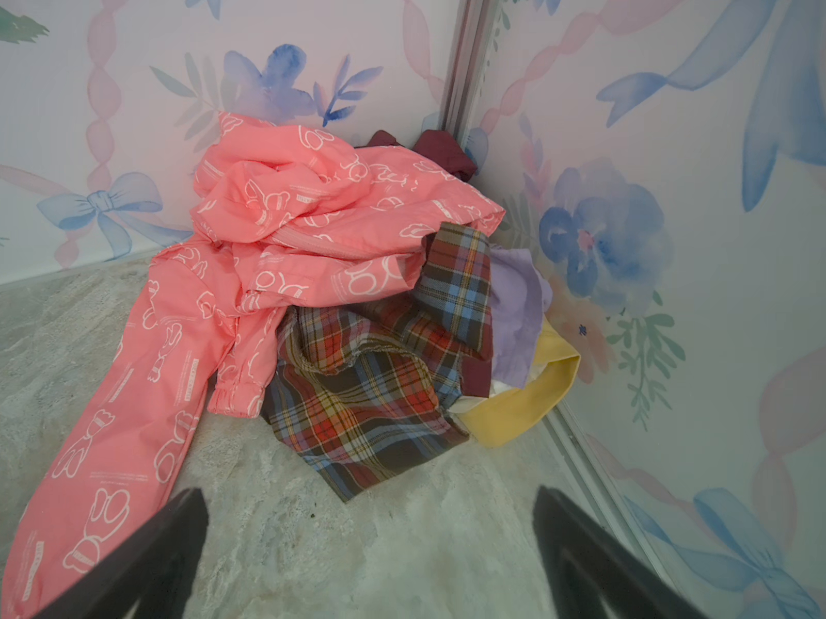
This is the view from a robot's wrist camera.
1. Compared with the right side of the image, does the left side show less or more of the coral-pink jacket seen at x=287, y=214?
more
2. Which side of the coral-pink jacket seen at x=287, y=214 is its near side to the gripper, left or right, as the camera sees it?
right
